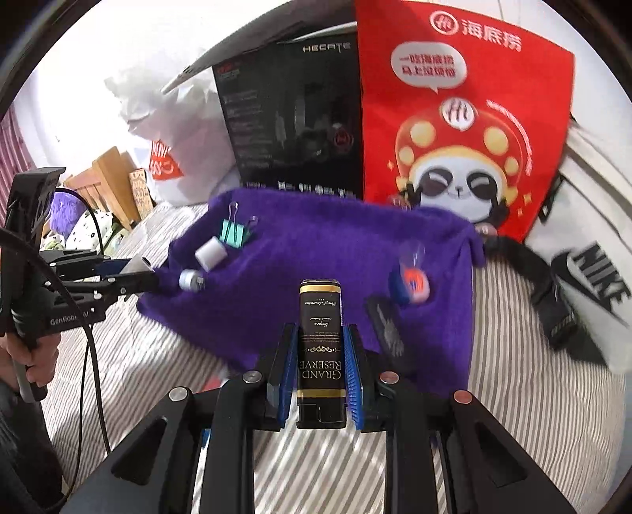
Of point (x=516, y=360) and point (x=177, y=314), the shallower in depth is point (x=516, y=360).
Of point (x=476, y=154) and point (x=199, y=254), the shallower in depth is point (x=476, y=154).
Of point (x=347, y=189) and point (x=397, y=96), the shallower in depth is point (x=397, y=96).
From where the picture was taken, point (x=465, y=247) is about 22 centimeters away.
